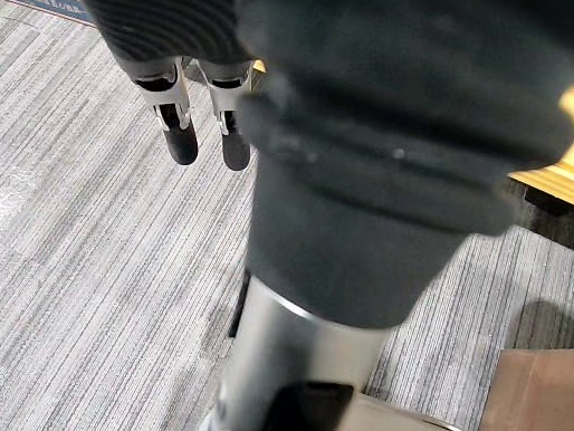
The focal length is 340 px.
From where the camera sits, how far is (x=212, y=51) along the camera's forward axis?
0.088 meters

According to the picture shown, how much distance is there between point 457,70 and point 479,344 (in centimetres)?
63.3

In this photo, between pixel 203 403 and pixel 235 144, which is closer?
pixel 235 144

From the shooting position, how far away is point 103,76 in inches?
27.76

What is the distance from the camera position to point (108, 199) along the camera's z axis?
1.999ft

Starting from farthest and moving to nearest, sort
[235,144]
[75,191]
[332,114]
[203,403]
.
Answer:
[75,191]
[203,403]
[235,144]
[332,114]

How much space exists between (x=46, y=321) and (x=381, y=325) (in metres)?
0.638

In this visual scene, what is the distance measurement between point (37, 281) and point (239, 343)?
25.05 inches

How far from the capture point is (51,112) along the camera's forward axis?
67.0 cm

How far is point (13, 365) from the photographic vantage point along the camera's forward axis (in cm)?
50.5

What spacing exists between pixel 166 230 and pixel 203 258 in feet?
0.282

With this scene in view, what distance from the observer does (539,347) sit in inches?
22.52

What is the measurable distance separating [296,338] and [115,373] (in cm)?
56.5

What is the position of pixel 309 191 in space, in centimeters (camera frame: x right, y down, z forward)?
(0.4, -0.4, 5.6)

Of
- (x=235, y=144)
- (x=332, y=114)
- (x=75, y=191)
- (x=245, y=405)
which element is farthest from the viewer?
(x=75, y=191)

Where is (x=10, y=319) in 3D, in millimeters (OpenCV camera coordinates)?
(-451, 170, 528)

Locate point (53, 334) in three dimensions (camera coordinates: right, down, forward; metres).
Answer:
(-0.376, 0.191, 0.524)

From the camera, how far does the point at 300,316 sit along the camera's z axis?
6.3cm

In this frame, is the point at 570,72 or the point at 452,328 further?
the point at 452,328

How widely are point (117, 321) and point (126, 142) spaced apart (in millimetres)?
340

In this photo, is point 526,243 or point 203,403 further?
point 526,243

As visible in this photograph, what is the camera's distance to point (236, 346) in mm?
75

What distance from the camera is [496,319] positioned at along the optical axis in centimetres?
57.9
